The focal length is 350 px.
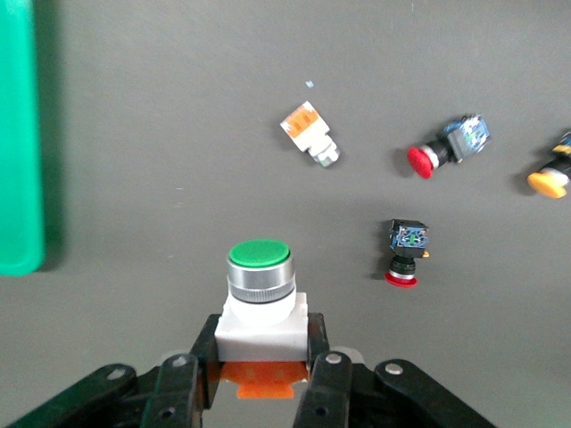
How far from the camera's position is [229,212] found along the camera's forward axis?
0.40m

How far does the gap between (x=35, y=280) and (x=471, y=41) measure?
569mm

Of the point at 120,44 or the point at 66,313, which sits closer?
the point at 120,44

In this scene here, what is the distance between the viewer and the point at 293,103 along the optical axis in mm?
367

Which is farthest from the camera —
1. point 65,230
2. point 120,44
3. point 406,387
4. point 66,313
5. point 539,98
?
point 66,313

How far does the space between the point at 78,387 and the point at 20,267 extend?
37.5cm

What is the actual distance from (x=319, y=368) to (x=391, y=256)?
13.25 inches

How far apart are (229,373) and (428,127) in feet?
1.10

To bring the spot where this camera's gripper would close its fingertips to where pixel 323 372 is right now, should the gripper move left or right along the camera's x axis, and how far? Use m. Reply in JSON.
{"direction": "right", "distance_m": 0.021}

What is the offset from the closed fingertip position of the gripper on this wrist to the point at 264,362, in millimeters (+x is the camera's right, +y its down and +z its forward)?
(1, -2, -21)

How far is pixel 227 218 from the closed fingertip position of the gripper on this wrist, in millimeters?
257

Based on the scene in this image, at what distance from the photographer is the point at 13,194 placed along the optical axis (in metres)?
0.39

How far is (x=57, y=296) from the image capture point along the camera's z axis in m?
0.43

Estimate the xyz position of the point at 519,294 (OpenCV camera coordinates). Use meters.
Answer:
(0.303, 0.101, 0.449)

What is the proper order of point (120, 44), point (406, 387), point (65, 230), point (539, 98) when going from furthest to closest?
point (65, 230)
point (539, 98)
point (120, 44)
point (406, 387)

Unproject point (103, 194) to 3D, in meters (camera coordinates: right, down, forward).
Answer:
(-0.210, -0.026, 0.392)

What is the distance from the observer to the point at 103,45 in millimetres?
343

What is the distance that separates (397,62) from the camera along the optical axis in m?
0.36

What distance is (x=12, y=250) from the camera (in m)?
0.40

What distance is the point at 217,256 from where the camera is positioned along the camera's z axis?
42.1cm

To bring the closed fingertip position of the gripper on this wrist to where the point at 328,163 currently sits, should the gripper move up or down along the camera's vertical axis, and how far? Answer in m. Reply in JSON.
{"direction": "up", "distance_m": 0.119}

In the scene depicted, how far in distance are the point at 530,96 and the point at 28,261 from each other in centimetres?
58.2

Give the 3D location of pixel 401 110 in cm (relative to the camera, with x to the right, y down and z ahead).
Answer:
(12.2, -11.6, 37.1)

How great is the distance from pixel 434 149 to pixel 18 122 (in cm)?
44.0

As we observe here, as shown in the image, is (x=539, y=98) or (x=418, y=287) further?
(x=418, y=287)

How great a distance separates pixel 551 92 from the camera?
14.48 inches

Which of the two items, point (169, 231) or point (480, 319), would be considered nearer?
point (169, 231)
